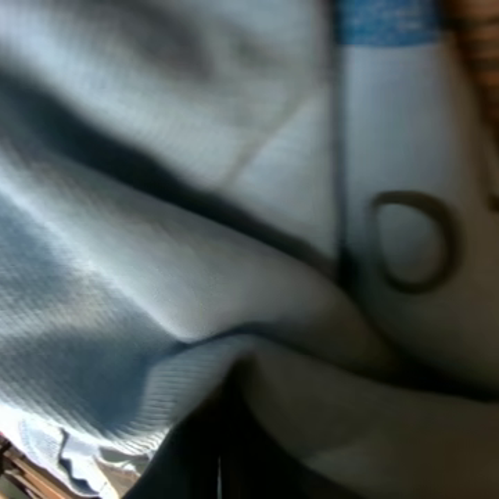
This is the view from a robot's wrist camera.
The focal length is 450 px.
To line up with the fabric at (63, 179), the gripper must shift left.
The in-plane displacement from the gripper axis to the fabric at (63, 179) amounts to 2.9cm to the left and 4.8cm up.
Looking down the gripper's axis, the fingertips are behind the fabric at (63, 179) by 1.0cm.
